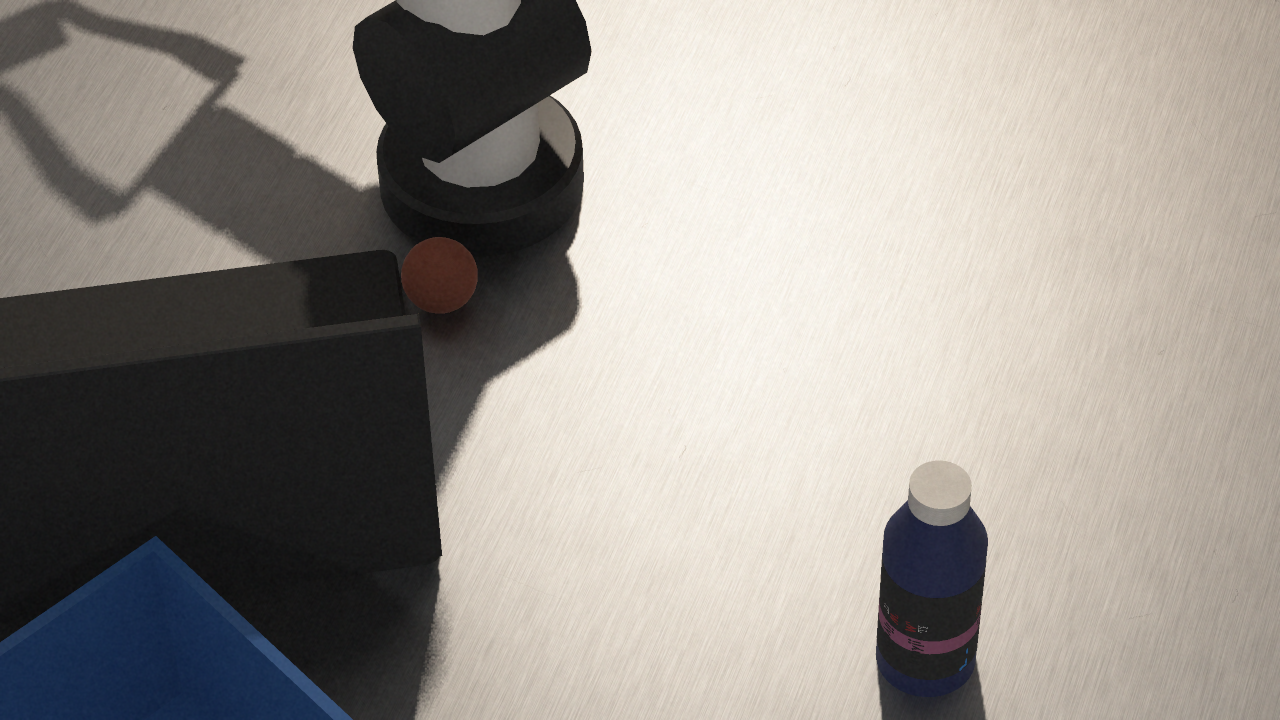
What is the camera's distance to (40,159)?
1.91m

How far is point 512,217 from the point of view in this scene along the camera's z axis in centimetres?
182.9

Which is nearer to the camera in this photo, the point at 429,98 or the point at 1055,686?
the point at 1055,686

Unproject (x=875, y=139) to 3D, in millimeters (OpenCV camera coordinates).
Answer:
(139, -130, 1910)

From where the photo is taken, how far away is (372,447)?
1.61 metres

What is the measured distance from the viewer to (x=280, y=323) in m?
1.80

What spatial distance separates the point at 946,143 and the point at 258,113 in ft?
1.34

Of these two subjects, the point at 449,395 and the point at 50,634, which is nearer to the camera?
the point at 50,634

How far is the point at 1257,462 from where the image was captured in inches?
68.64

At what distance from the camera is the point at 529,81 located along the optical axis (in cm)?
178.3

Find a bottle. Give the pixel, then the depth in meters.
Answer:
(931, 584), 1.575 meters

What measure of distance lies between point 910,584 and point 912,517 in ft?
0.12

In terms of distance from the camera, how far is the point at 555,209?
1.85 metres

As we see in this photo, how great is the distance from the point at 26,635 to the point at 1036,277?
62.2 centimetres

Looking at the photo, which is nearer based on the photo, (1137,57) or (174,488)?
(174,488)

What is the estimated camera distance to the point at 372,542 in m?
1.68

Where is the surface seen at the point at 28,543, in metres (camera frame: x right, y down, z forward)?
(-0.307, 0.092, 1.629)

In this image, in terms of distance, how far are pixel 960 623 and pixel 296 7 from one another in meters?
0.64

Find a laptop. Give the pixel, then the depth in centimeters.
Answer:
[215,428], 157.6 centimeters
